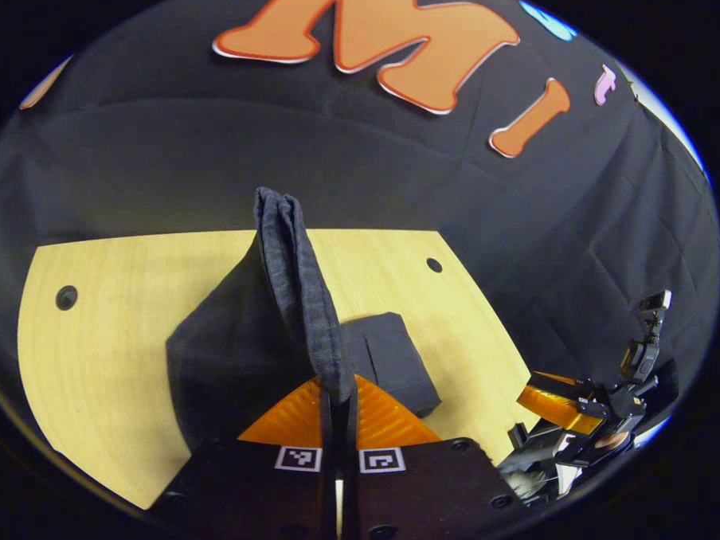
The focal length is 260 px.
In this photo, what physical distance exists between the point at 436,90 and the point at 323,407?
480 millimetres

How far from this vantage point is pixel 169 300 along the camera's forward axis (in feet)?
1.207

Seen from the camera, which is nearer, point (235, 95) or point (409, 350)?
point (235, 95)

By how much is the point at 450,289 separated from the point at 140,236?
0.801 meters

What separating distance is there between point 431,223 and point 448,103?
508 mm

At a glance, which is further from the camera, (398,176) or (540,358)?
(540,358)

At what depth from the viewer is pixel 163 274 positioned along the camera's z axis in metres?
0.385

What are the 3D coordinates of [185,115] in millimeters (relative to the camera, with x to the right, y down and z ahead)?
(-222, -234, 213)

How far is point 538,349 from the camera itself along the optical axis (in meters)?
0.912

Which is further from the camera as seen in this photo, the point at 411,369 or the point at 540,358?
the point at 540,358

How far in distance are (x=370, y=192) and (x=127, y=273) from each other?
1.804ft

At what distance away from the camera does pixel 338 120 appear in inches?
13.23

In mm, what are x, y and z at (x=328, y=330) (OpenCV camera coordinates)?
(-15, 35, 124)

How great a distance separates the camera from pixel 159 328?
0.325m

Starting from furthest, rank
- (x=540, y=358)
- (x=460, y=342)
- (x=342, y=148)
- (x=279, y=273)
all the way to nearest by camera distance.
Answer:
(x=540, y=358) → (x=460, y=342) → (x=342, y=148) → (x=279, y=273)

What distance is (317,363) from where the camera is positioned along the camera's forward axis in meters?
0.118

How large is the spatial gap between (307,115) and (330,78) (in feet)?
0.252

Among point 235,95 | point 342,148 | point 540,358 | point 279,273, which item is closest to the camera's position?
point 279,273

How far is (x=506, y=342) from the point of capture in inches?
26.20

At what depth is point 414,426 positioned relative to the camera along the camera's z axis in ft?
0.282

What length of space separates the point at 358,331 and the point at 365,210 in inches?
13.74

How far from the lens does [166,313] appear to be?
0.351m

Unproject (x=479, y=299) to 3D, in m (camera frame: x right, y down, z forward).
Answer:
(0.387, 0.104, 0.751)
